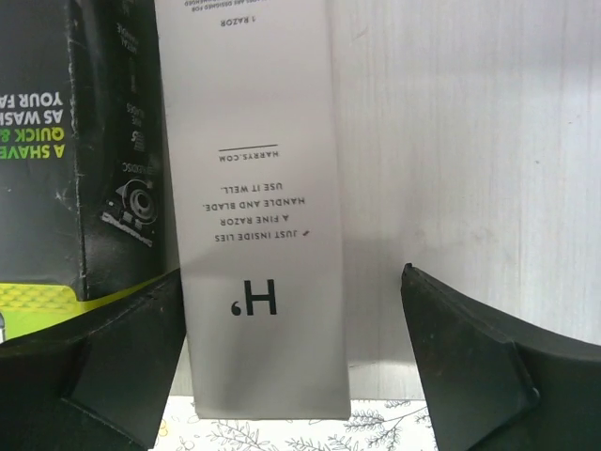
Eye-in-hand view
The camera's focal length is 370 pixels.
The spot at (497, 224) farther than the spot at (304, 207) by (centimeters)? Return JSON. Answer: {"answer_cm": 3.0}
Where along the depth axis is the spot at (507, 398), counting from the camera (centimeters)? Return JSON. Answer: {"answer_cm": 7.4}
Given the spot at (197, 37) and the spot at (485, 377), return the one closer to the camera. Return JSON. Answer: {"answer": "spot at (485, 377)"}
